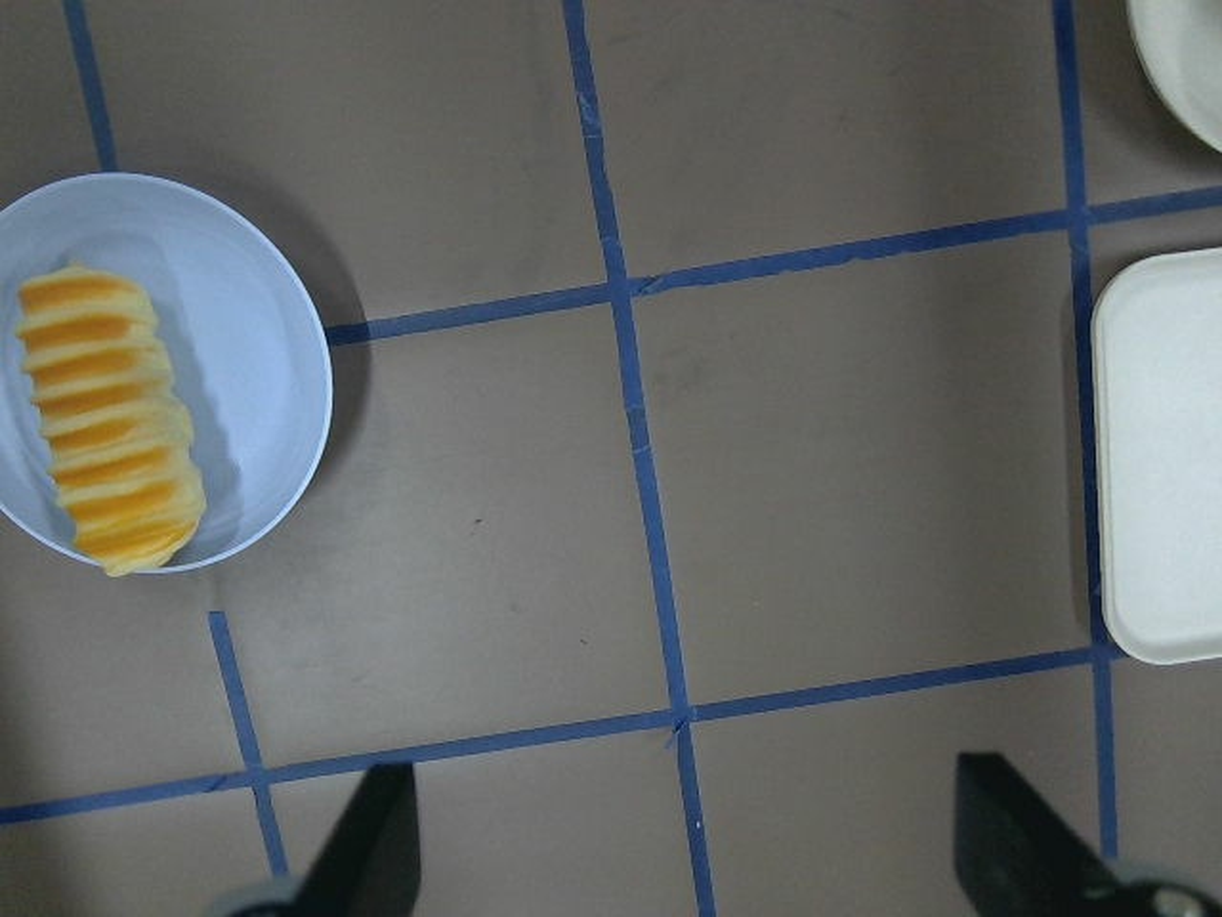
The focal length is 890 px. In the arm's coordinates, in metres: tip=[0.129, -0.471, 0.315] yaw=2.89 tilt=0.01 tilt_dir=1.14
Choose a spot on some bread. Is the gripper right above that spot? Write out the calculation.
Bread: at (117, 425)
Where the gripper would land: (639, 494)
Gap right in the image ≈ -0.252 m
Gap up in the image ≈ 0.046 m
Image right, in the arm's axes = (cos(yaw), sin(yaw)) = (cos(2.89), sin(2.89)) = (-0.969, 0.249)
Image up, in the arm's axes = (-sin(yaw), cos(yaw)) = (-0.249, -0.969)
Move = gap right · image right + gap up · image up = -0.252 · (-0.969, 0.249) + 0.046 · (-0.249, -0.969) = (0.233, -0.107) m
New position = tip + move = (0.129, -0.471) + (0.233, -0.107) = (0.362, -0.578) m
Distance to move = √(0.233² + (-0.107)²) = 0.256 m
Lined up (within 0.02 m)? 0.256 ≥ 0.02, so no
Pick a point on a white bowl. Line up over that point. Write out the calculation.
White bowl: at (243, 335)
Where the gripper would land: (639, 494)
Gap right in the image ≈ -0.207 m
Gap up in the image ≈ 0.088 m
Image right, in the arm's axes = (cos(yaw), sin(yaw)) = (cos(2.89), sin(2.89)) = (-0.969, 0.249)
Image up, in the arm's axes = (-sin(yaw), cos(yaw)) = (-0.249, -0.969)
Move = gap right · image right + gap up · image up = -0.207 · (-0.969, 0.249) + 0.088 · (-0.249, -0.969) = (0.179, -0.137) m
New position = tip + move = (0.129, -0.471) + (0.179, -0.137) = (0.308, -0.608) m
Distance to move = √(0.179² + (-0.137)²) = 0.225 m
Already lined up (within 0.02 m)? 0.225 ≥ 0.02, so no
